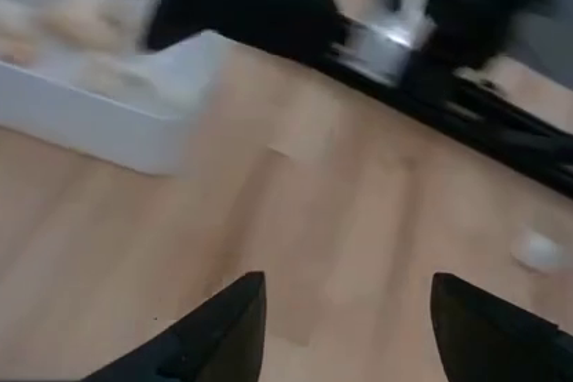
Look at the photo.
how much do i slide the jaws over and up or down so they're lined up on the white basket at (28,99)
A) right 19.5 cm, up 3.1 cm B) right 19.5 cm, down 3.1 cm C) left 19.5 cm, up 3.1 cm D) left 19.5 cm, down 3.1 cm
C

